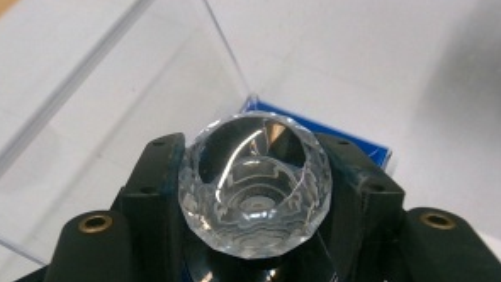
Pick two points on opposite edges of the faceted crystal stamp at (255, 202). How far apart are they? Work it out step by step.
Actual size ≈ 4.2 cm
Endpoints: (255, 112), (255, 259)
Apparent size = 259 − 112 = 147 px
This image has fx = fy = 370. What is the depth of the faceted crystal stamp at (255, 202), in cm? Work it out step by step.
Distance = focal length × actual size ÷ apparent size = 370 × 4.2 ÷ 147 = 10.6 cm
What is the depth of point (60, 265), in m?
0.065
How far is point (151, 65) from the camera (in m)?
0.256
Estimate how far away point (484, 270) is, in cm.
6.3
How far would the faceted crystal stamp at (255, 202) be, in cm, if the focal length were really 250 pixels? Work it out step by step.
Distance = focal length × actual size ÷ apparent size = 250 × 4.2 ÷ 147 = 7.1 cm
